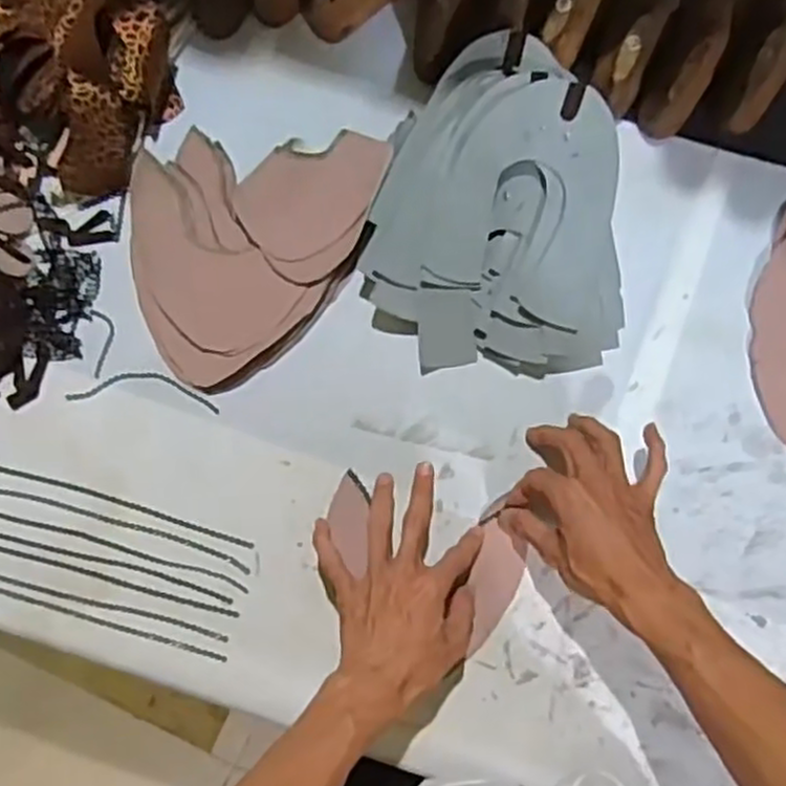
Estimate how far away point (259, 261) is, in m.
0.629
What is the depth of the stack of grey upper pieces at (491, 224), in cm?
60.8
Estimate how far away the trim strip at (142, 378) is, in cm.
65.5
